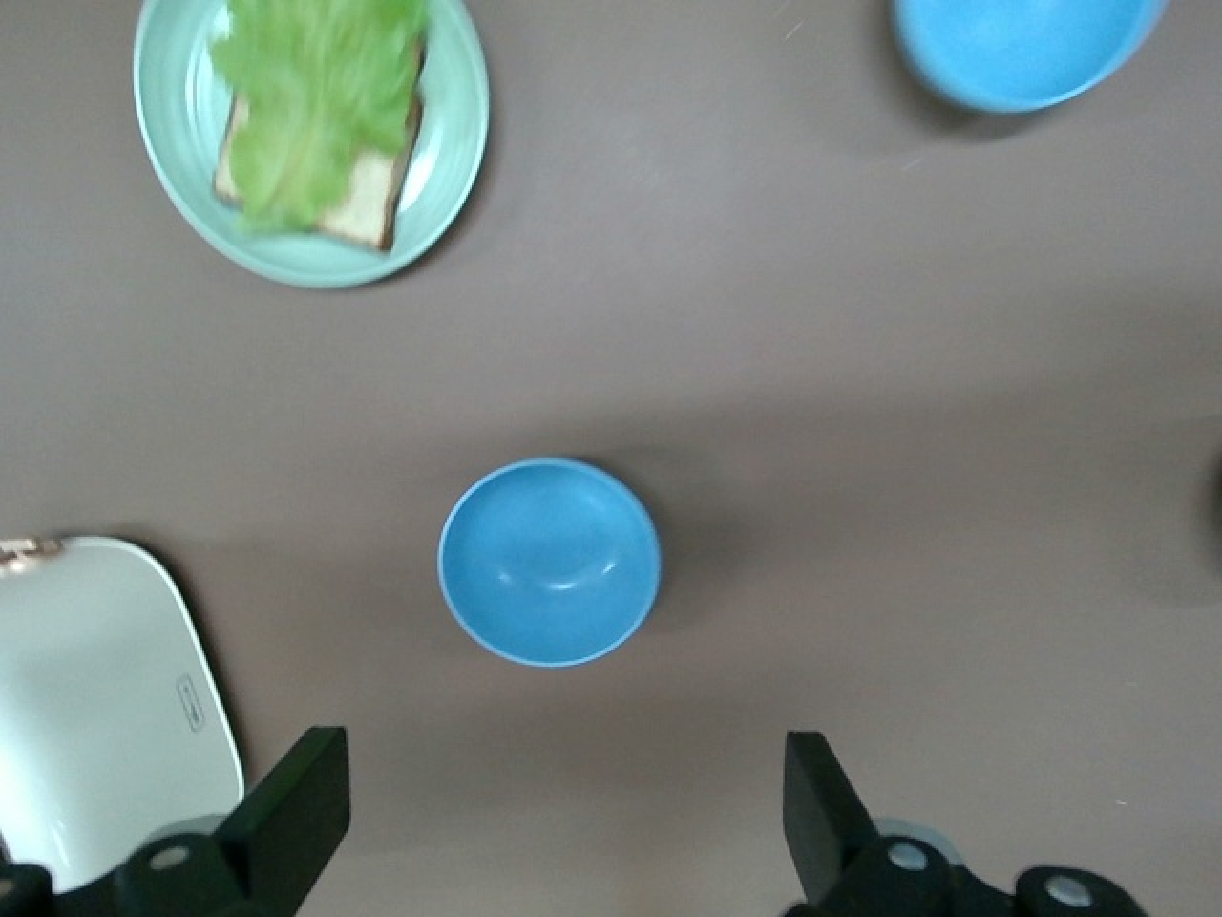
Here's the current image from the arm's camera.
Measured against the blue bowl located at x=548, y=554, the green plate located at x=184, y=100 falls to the left in the image.
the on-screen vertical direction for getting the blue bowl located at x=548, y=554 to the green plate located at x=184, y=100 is up
